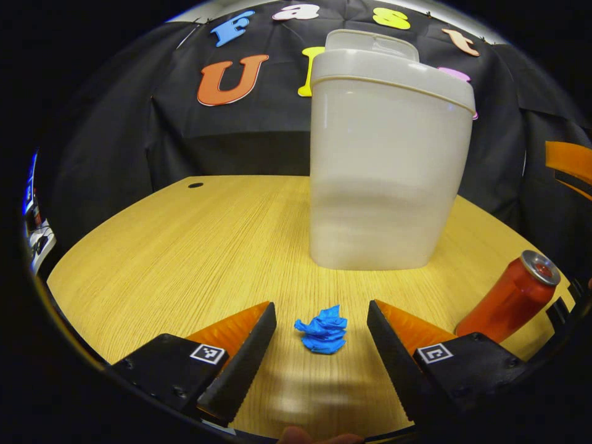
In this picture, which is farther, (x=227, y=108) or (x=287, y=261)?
(x=227, y=108)

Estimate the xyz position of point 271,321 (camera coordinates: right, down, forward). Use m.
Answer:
(-0.022, 0.089, 0.137)

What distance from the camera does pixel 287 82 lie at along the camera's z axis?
0.55 meters

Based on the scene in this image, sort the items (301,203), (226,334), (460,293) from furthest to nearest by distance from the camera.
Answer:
(301,203)
(460,293)
(226,334)

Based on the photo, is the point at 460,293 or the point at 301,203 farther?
the point at 301,203

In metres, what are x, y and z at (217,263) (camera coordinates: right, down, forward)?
(-0.110, 0.062, 0.251)

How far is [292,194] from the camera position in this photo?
50.8 cm

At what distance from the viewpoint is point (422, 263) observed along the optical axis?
0.750ft

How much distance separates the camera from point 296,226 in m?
0.35

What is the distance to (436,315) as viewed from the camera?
0.15 metres

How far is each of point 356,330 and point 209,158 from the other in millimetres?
786

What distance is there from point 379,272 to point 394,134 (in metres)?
0.19

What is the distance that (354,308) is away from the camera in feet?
0.60

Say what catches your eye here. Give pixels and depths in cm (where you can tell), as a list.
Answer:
- worktop (192, 247): 28.0 cm
- red pop can (510, 298)
- blue crumpled paper (322, 328): 14.3 cm
- white bin (386, 167): 16.6 cm

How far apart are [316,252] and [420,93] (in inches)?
9.32

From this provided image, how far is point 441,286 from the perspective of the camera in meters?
0.19

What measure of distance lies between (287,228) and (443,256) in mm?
272

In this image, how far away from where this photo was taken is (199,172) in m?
0.73
